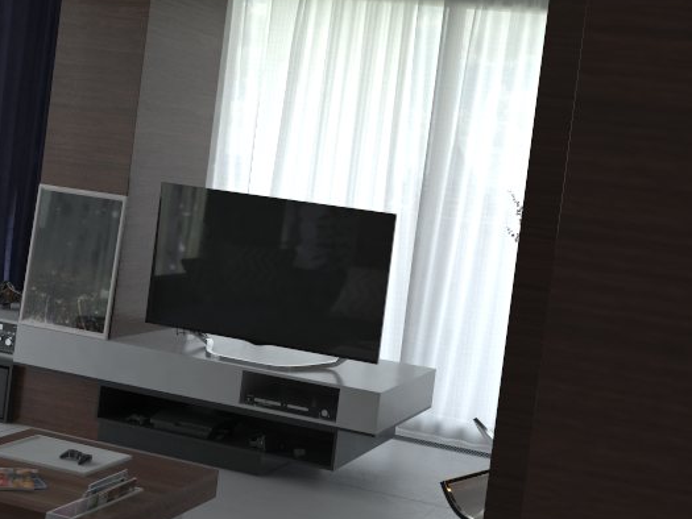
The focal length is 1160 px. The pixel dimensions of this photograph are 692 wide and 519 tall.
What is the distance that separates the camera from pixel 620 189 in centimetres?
70

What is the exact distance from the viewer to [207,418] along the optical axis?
5.67m

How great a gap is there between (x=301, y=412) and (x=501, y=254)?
5.78 feet

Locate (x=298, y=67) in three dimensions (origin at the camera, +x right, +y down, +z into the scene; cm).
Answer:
(-28, -115, 694)

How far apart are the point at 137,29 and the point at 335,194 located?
1.76 meters

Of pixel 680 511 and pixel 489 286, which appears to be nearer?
pixel 680 511

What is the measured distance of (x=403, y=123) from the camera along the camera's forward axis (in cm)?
676

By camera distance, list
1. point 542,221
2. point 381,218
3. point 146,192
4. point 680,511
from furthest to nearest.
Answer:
point 146,192, point 381,218, point 542,221, point 680,511

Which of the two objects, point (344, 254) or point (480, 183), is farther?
point (480, 183)

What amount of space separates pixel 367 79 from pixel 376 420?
237cm

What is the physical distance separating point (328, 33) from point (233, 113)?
793 millimetres

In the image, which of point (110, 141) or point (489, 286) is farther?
point (489, 286)

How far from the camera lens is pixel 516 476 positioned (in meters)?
2.45

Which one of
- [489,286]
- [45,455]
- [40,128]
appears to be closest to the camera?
[45,455]

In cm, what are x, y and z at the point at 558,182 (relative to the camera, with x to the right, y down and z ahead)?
(44, -16, 240)

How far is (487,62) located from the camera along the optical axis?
652cm

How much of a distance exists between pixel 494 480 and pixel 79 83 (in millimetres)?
3901

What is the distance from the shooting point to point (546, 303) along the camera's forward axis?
2419mm

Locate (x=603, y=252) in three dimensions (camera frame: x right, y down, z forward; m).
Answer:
(0.16, 0.00, 0.71)

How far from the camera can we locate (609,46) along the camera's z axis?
70 cm

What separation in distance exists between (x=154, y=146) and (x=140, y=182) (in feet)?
0.68

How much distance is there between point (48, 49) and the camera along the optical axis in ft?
24.5

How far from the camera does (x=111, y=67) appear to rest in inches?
224
